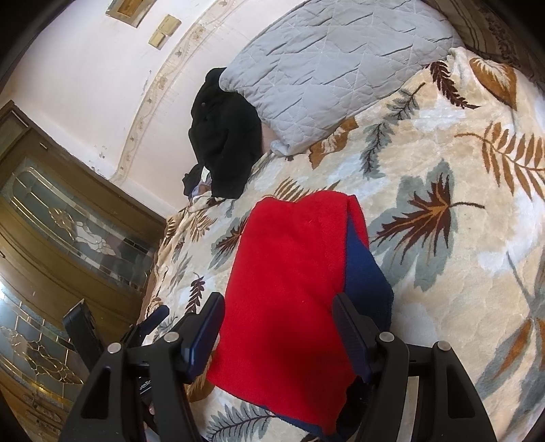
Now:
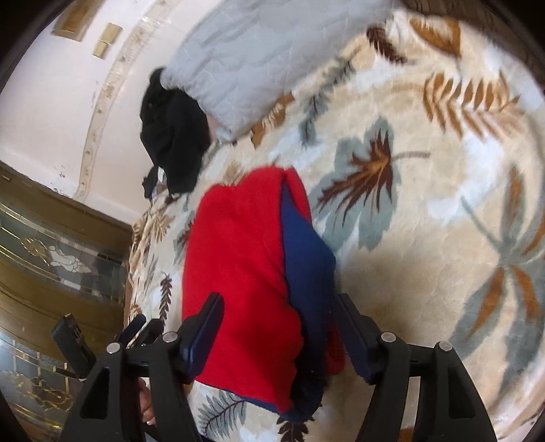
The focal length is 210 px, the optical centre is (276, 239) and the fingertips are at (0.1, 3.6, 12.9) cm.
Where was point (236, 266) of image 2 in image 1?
[291, 285]
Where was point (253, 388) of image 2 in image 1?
[294, 409]
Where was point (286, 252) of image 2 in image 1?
[347, 280]
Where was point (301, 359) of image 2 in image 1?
[353, 387]
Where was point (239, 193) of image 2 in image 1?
[300, 212]
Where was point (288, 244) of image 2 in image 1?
[350, 273]
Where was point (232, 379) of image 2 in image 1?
[271, 397]
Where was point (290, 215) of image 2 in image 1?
[354, 244]
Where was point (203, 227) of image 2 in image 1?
[254, 238]
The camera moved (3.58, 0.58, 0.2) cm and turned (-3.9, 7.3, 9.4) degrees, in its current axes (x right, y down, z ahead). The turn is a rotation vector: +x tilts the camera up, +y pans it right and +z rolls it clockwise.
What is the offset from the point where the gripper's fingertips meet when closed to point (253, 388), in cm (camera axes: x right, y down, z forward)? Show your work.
Match in image 1: (294, 409)
Lens distortion: too large to triangulate
Depth by eye ≈ 12.2 cm
Right of the camera ≈ -1.6 cm
Down from the camera ≈ 10.7 cm
Offset = (right, down, depth) - fingertips = (-1.6, 10.7, 12.2) - (0.1, 3.6, 12.9) = (-1.7, 7.1, -0.7) cm
Between the fingers? no
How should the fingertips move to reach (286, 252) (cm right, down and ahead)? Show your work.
Match in image 1: (347, 280)
Lens distortion: too large to triangulate
Depth by eye ≈ 17.2 cm
Right of the camera = (x - centre x) * depth / focal length = (286 - 276) * 17.2 / 210 = 0.8 cm
Down from the camera = (y - centre y) * depth / focal length = (252 - 239) * 17.2 / 210 = 1.1 cm
Offset = (right, down, depth) - fingertips = (0.8, 1.1, 17.2) - (0.1, 3.6, 12.9) = (0.7, -2.5, 4.3) cm
Between the fingers? no
